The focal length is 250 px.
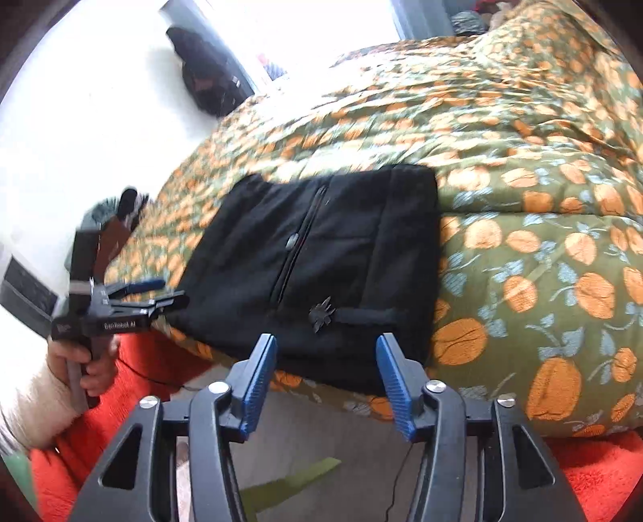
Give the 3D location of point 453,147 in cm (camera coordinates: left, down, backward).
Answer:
(-17.6, -17.8, -27.4)

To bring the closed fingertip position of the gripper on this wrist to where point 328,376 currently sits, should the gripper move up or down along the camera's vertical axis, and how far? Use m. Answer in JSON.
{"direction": "down", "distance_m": 0.035}

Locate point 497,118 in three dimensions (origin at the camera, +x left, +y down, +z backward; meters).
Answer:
(-0.285, -0.261, -0.272)

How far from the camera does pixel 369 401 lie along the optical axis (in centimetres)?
17.0

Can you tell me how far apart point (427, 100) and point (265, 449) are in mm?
995

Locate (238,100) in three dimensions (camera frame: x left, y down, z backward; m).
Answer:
(0.937, -1.908, -2.060)

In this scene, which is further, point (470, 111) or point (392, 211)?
point (470, 111)

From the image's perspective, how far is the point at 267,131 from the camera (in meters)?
0.576

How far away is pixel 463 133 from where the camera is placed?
0.286m

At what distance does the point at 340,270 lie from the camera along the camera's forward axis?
0.181 metres

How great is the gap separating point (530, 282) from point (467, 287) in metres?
0.054

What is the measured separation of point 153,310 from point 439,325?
25.4cm

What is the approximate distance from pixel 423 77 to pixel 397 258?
2.244 feet

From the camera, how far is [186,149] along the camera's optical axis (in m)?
2.017

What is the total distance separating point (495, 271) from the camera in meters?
0.159

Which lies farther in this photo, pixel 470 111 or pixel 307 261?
pixel 470 111

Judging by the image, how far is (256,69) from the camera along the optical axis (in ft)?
7.092

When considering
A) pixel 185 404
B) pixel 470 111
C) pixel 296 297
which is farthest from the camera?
pixel 470 111

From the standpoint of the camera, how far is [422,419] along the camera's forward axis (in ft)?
0.213

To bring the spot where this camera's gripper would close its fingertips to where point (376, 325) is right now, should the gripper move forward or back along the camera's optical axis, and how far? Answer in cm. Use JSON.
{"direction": "forward", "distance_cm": 2.8}

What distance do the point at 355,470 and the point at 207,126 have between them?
309.4 centimetres

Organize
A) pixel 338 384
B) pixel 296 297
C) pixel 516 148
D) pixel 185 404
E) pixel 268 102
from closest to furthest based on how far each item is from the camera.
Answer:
1. pixel 185 404
2. pixel 338 384
3. pixel 296 297
4. pixel 516 148
5. pixel 268 102

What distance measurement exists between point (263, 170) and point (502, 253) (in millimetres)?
429

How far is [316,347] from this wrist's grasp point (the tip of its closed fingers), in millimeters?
43

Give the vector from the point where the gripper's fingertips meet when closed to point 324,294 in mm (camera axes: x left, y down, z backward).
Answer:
(1, -24, -52)

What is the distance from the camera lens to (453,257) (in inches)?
7.26

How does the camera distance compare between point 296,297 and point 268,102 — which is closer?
point 296,297
